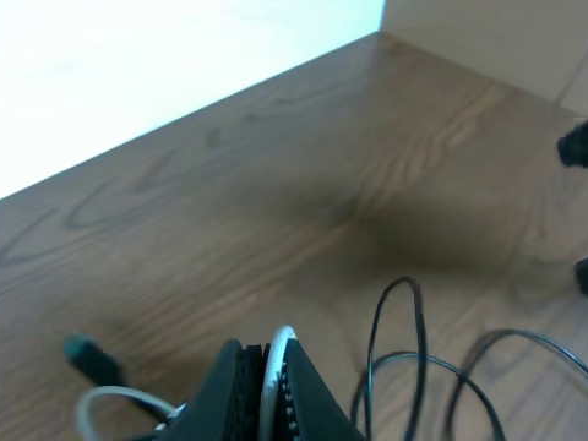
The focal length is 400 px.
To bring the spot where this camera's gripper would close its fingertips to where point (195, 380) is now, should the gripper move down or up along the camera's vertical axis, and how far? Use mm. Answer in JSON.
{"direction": "down", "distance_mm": 120}

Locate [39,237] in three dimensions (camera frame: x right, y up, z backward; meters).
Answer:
(-0.316, -0.021, -0.469)

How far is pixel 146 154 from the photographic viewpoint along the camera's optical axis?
0.588 m

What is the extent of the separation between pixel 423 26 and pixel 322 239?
24.48 inches

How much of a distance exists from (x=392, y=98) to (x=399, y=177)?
0.221m

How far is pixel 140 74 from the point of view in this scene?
1.842ft

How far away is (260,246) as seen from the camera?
49.0cm

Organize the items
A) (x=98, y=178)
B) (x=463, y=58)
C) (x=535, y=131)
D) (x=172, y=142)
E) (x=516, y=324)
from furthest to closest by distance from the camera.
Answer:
1. (x=463, y=58)
2. (x=535, y=131)
3. (x=172, y=142)
4. (x=98, y=178)
5. (x=516, y=324)

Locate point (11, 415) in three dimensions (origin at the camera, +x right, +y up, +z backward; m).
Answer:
(-0.254, -0.176, -0.336)

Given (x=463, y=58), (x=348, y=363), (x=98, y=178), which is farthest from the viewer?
(x=463, y=58)

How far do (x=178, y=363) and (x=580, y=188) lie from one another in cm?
61.3

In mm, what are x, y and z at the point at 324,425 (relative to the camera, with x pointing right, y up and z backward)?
(4, -30, -59)

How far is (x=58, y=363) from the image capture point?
0.370m

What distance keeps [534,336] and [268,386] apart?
17.90 inches

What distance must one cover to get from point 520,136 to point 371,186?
0.305 m

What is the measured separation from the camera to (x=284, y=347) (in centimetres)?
8.7

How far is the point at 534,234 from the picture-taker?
0.545m

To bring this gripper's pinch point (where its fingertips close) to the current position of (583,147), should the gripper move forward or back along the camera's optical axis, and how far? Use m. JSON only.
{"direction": "forward", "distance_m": 0.121}

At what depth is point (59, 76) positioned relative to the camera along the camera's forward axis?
0.479m

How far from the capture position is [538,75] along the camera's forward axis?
0.771m

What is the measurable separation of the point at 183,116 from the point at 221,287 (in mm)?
347

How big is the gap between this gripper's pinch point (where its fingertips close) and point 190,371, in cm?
32.0

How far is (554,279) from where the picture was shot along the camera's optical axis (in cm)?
49.6

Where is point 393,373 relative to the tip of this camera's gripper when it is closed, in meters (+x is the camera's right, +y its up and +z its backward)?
(0.106, -0.117, -0.306)

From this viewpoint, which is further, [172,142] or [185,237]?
[172,142]

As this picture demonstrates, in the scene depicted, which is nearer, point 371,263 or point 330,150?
point 371,263

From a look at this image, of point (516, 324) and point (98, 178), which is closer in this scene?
point (516, 324)
